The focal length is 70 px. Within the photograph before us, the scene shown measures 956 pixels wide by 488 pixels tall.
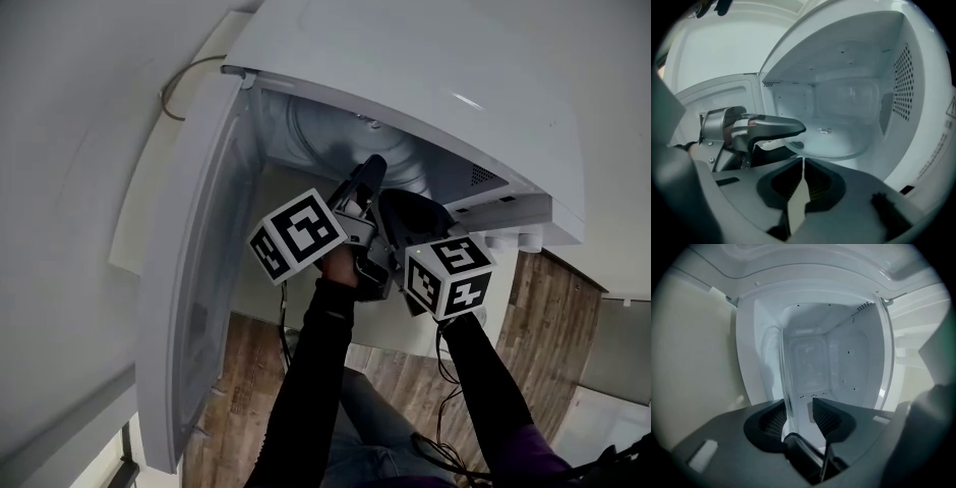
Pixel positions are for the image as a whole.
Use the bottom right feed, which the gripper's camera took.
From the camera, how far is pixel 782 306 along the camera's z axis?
8.3cm

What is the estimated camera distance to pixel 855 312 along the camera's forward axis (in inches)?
4.02

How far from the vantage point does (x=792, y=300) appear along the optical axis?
2.90 inches

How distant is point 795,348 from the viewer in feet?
1.064

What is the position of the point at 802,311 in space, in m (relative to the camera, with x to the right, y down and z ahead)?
(-0.003, -0.109, 0.127)

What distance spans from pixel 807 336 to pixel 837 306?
0.212 m

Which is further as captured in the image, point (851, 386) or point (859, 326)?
point (851, 386)

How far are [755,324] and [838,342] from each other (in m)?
0.244

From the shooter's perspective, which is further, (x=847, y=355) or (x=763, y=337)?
(x=847, y=355)

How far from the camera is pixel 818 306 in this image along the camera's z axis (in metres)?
0.111

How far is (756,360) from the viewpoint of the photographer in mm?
69

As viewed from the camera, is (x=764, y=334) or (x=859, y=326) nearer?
(x=764, y=334)

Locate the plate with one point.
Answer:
(785, 378)

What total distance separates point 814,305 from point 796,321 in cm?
7.4

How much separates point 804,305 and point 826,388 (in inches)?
14.20

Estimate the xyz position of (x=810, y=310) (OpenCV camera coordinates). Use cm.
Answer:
(1.5, -11.2, 12.7)

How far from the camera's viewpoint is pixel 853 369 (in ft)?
0.586

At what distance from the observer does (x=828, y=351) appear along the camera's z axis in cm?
31.1
